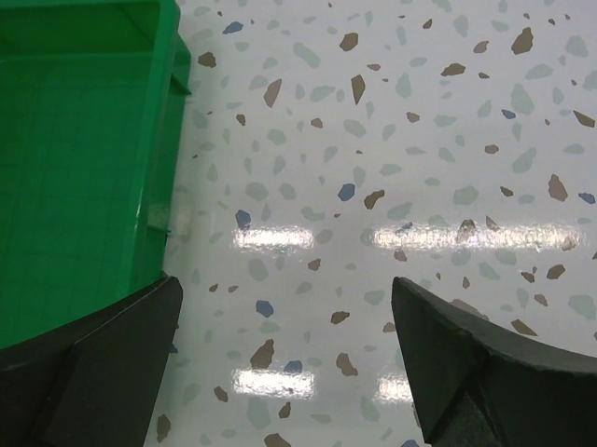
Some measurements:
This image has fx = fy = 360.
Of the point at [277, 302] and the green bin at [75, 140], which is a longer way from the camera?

the green bin at [75, 140]

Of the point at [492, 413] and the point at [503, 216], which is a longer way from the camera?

the point at [503, 216]

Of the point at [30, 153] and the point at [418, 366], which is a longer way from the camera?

the point at [30, 153]

